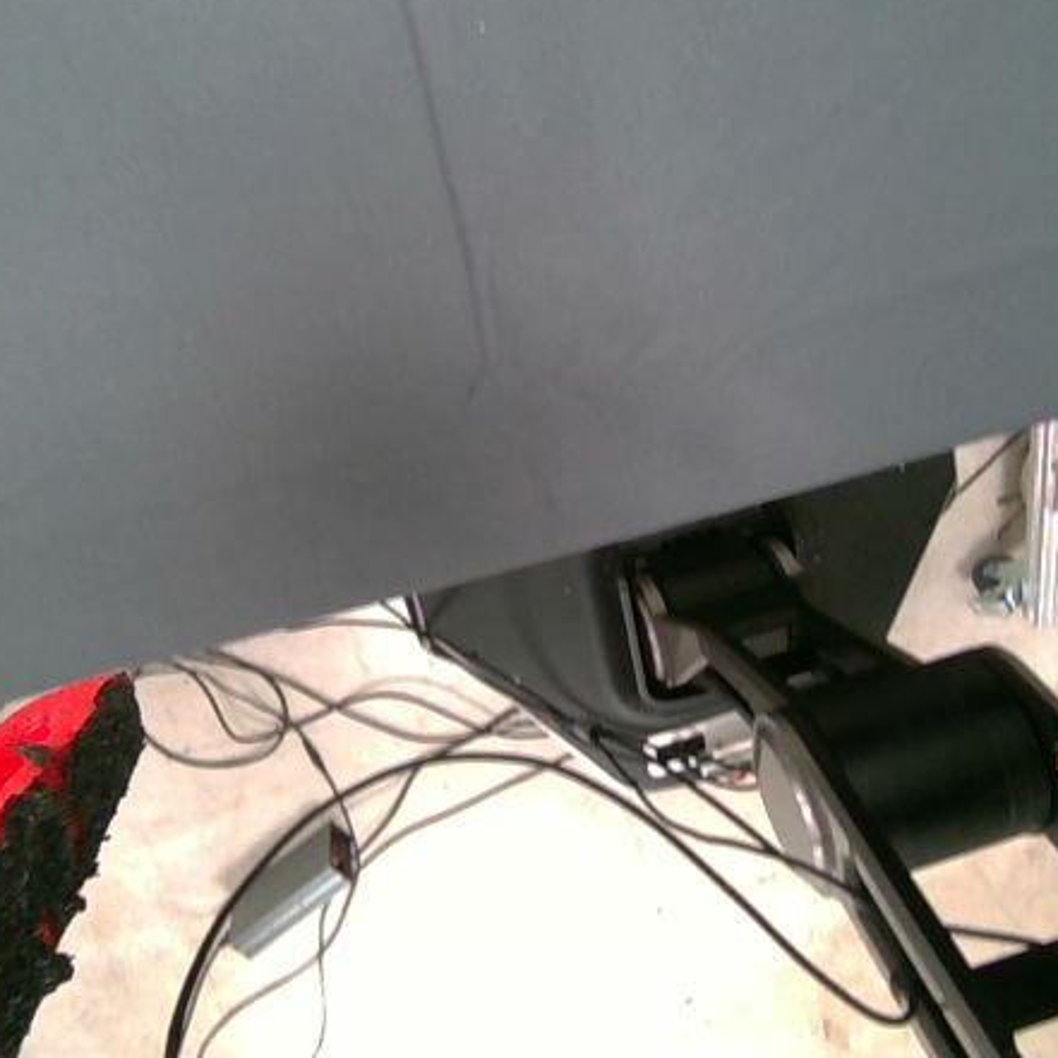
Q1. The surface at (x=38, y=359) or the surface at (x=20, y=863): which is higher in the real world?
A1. surface at (x=20, y=863)

